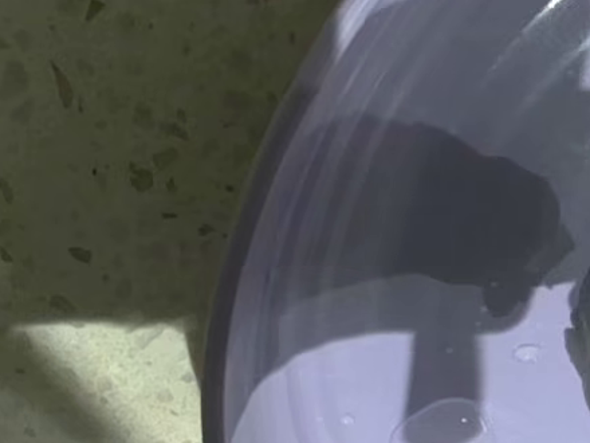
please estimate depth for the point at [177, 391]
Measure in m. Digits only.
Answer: 0.151
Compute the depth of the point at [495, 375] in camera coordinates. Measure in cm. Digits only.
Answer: 15.4
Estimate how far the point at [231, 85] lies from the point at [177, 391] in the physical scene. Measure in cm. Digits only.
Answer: 5.6
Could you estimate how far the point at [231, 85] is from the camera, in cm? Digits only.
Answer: 12.9
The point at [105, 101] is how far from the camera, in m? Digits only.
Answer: 0.127
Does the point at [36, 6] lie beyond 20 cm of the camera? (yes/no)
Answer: no
